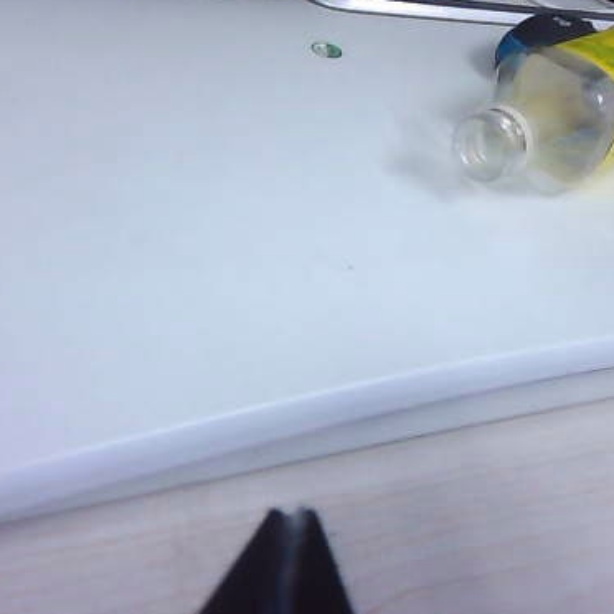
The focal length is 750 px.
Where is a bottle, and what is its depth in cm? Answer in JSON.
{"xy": [583, 101], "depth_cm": 32.2}
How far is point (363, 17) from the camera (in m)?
0.486
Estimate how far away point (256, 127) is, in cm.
34.1
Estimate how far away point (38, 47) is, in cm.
35.6
